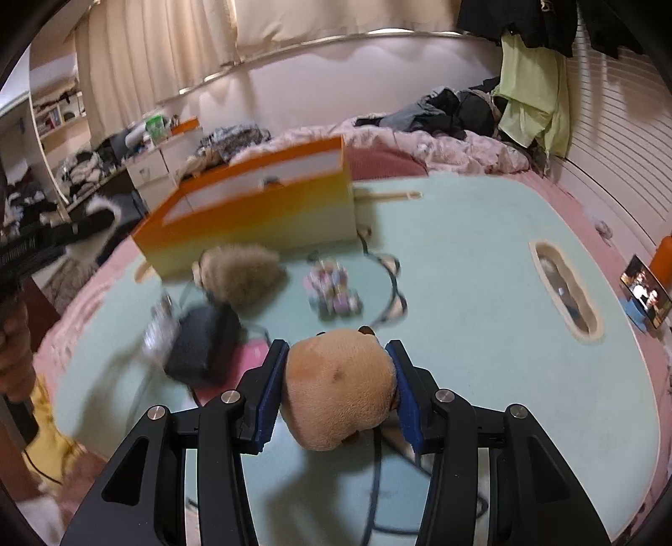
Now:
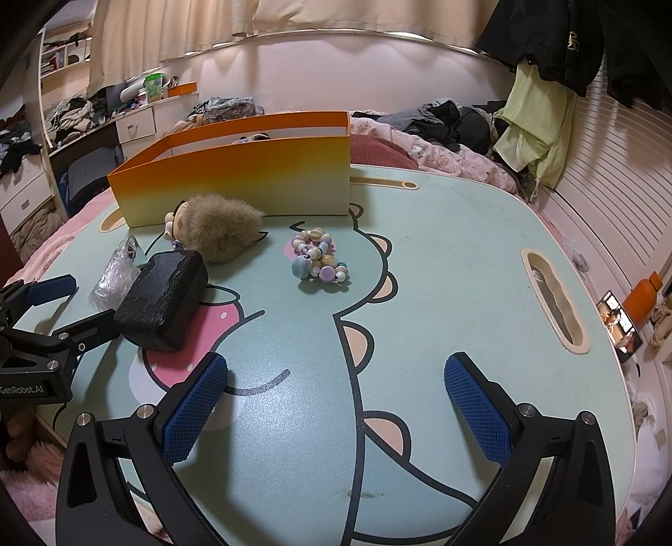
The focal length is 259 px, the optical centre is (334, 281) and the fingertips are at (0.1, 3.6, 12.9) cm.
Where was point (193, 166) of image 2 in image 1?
[209, 218]
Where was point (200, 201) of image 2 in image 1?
[220, 256]
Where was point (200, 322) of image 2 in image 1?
[237, 361]
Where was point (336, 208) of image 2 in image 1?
[345, 234]
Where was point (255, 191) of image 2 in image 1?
[269, 231]
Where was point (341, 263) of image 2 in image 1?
[353, 290]
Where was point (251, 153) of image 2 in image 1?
[259, 201]
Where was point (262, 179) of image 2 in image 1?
[273, 220]
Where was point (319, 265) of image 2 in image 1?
[334, 296]
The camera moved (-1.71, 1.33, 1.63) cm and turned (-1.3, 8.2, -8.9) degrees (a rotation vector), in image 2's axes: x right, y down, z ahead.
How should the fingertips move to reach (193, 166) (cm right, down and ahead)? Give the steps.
Same point in image 1: (209, 218)
Lens distortion: too large to triangulate
Depth ≈ 16.9 cm
Right of the camera ≈ -11.2 cm
Down from the camera ≈ -9.2 cm
From the fingertips = (right, down, depth) - fingertips = (-11.2, -9.2, 16.9) - (0.1, 3.6, 12.9) = (-11.3, -12.8, 4.0) cm
Between the fingers? no
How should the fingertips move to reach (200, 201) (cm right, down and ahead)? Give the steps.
Same point in image 1: (220, 256)
Lens distortion: too large to triangulate
Depth ≈ 14.8 cm
Right of the camera ≈ -8.8 cm
Down from the camera ≈ -5.3 cm
From the fingertips = (right, down, depth) - fingertips = (-8.8, -5.3, 14.8) - (0.1, 3.6, 12.9) = (-8.9, -8.9, 1.9) cm
Between the fingers? no
